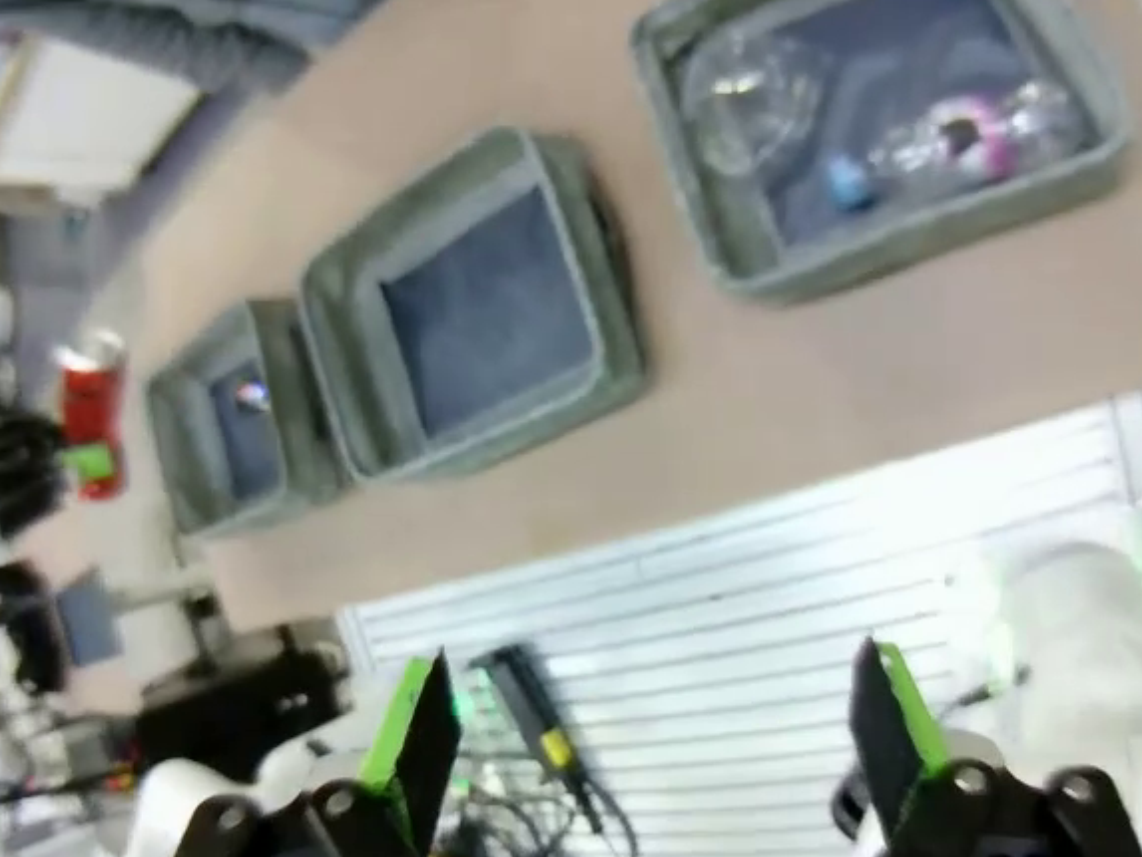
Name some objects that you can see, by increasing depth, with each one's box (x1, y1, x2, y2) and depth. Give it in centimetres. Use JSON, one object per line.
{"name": "gray fabric bin", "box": [301, 128, 644, 480], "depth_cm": 62.7}
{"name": "gray fabric bin", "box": [145, 299, 345, 536], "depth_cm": 87.5}

